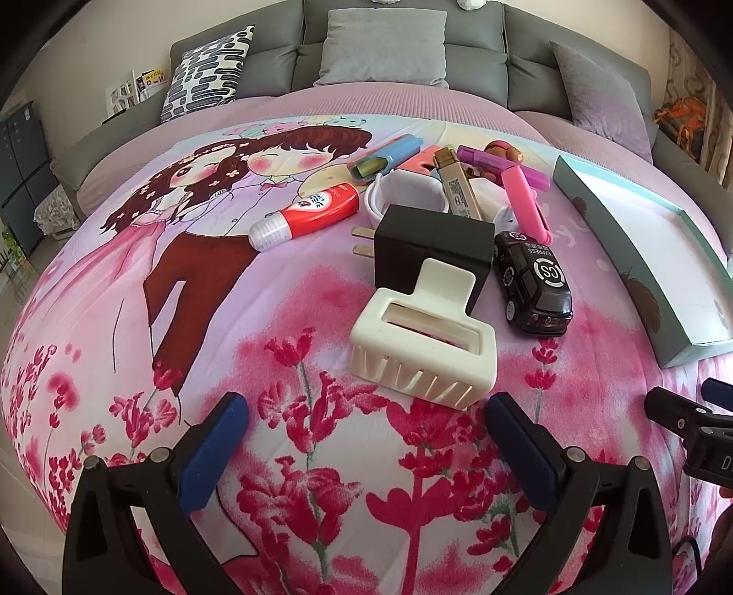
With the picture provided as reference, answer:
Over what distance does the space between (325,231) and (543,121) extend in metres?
0.833

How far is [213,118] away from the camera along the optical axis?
0.569 m

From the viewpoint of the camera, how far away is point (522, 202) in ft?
0.475

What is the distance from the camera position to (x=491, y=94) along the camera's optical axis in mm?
667

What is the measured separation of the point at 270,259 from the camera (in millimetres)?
157

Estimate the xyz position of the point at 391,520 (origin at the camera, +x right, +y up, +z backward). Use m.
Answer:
(0.009, -0.070, -0.077)

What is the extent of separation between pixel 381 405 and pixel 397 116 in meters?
0.423

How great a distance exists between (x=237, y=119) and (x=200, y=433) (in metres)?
0.678

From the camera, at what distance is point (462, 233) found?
0.112 metres

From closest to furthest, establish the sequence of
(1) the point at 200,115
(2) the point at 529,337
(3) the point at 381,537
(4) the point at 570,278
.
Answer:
(3) the point at 381,537 < (2) the point at 529,337 < (4) the point at 570,278 < (1) the point at 200,115

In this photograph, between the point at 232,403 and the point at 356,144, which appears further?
the point at 356,144

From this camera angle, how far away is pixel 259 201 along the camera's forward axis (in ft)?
0.668

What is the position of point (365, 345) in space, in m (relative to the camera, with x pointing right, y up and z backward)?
(0.000, -0.010, -0.091)

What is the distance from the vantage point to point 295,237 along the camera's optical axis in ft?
0.544

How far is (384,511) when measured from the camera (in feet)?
0.258

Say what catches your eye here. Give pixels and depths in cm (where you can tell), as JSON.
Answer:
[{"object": "red tube", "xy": [307, 213], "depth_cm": 16.1}, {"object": "gold harmonica", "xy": [461, 190], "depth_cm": 14.7}, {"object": "black toy car", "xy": [534, 282], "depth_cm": 11.2}, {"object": "pink watch band", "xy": [527, 206]}, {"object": "black plug adapter", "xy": [435, 247], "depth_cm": 10.9}]

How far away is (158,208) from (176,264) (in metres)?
0.124
